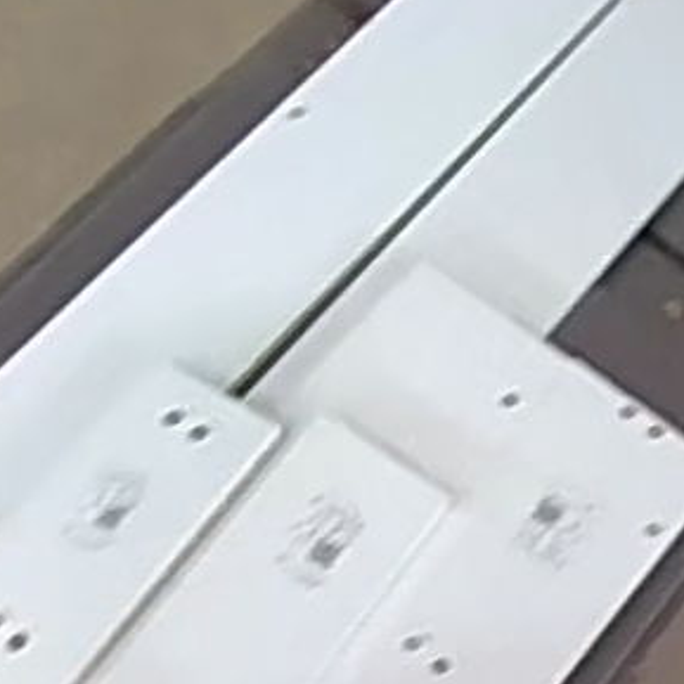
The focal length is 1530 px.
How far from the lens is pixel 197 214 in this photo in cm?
109.7

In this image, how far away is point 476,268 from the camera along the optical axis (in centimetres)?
107.1

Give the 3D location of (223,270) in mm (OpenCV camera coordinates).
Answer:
(-82, -49, 1060)

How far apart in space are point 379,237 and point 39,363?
9.88 inches

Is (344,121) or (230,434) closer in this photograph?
(230,434)

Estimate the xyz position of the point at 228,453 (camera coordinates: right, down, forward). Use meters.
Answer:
(-0.072, 0.070, 0.960)

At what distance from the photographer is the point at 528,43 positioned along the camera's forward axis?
1.161 metres

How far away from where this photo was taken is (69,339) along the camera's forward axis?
104.2 cm

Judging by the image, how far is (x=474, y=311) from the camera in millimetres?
1047

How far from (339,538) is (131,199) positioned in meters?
0.334

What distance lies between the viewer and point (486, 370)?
3.333 feet

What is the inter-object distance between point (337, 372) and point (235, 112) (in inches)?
10.50

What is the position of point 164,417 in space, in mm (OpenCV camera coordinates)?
(-115, 49, 987)

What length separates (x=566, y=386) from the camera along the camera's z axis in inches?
39.88

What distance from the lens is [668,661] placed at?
4.136ft

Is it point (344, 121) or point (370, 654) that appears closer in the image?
point (370, 654)

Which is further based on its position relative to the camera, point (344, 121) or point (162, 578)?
point (344, 121)

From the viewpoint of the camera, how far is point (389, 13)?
1.205 meters

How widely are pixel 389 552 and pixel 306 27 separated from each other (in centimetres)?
47.1

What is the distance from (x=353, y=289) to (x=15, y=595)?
0.307 m

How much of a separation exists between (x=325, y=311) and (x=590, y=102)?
26.9 centimetres
